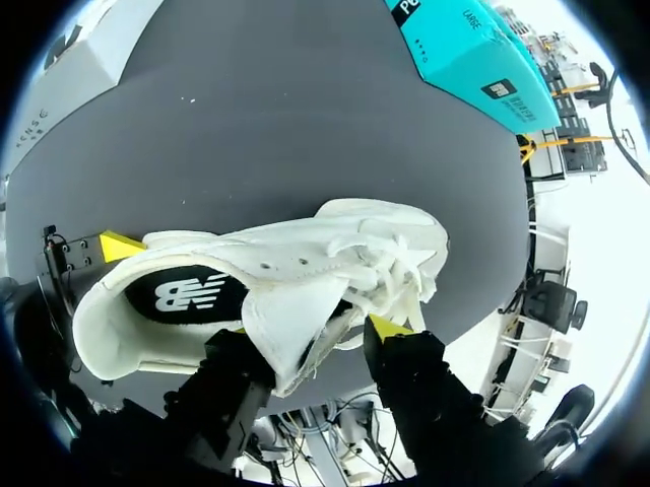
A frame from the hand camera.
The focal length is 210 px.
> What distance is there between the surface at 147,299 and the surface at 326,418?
1.030 m.
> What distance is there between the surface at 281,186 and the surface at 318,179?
0.034 m.
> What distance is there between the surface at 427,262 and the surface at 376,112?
0.168 m.
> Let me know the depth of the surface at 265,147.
0.172 m.
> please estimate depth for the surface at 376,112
0.205 m.
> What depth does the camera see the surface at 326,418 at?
0.745 m.
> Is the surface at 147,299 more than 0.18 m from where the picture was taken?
No.
